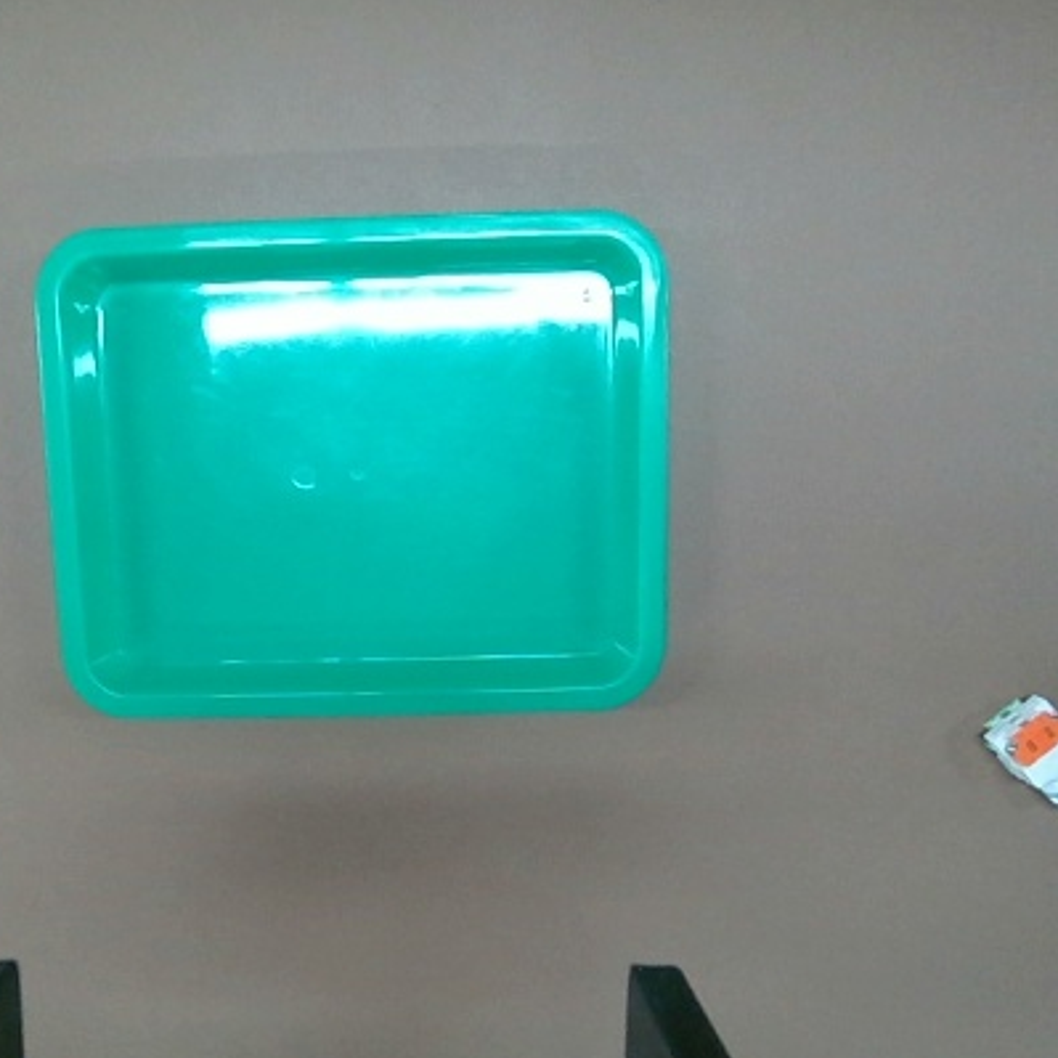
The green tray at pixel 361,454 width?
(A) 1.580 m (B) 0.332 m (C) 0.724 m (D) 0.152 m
B
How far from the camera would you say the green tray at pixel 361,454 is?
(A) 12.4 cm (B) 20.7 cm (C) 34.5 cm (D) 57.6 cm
D
